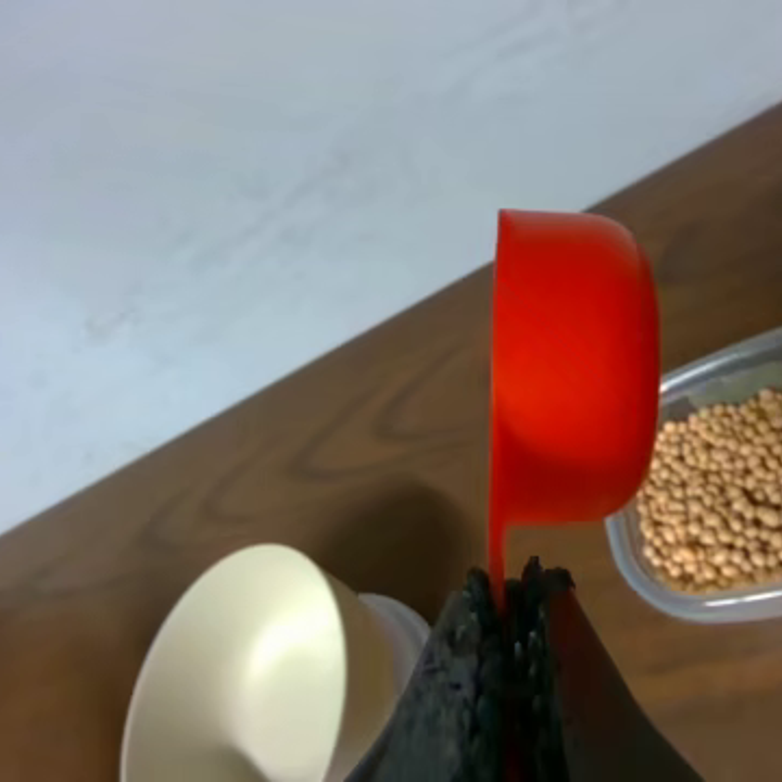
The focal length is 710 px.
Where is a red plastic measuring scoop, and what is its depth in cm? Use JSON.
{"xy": [572, 272], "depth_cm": 9.7}
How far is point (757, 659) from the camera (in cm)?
33.3
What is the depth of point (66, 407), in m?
0.66
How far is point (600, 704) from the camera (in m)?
0.07
